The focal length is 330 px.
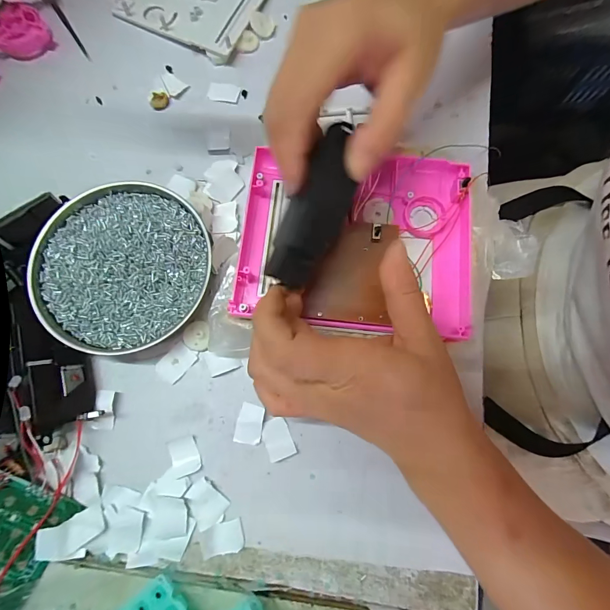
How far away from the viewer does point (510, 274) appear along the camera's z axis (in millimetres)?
242

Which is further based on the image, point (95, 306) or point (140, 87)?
point (140, 87)

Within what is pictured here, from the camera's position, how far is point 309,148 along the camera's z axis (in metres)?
0.174

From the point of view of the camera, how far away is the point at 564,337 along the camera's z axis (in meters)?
0.301

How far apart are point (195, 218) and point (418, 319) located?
0.619 ft

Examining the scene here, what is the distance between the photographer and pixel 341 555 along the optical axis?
0.233m

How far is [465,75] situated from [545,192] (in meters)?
0.144

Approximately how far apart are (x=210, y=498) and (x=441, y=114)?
385 mm

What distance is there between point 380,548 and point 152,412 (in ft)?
0.638

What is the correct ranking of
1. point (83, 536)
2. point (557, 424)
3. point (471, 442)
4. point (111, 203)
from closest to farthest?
point (471, 442) < point (83, 536) < point (111, 203) < point (557, 424)

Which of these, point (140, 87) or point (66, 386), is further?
point (140, 87)

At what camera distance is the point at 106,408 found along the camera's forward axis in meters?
0.248

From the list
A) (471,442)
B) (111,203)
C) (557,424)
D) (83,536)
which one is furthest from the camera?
(557,424)

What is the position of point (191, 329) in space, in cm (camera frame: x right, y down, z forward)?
(-9.0, 1.9, 26.2)

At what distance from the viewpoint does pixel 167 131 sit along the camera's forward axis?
305 millimetres

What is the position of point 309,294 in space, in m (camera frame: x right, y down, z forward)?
(0.003, -0.007, 0.232)

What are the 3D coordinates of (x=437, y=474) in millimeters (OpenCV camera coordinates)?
(71, 91, 176)

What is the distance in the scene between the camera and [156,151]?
299mm

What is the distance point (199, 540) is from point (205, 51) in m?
0.420

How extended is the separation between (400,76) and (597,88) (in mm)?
933

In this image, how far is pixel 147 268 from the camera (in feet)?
0.866

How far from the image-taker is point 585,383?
28.4 cm
